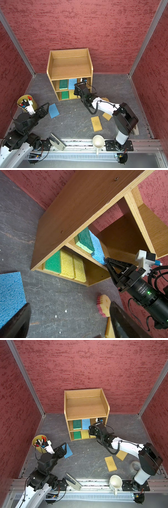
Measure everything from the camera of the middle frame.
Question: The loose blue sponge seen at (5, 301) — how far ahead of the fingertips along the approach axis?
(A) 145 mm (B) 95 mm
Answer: (B) 95 mm

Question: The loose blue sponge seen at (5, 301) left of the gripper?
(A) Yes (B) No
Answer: (A) Yes

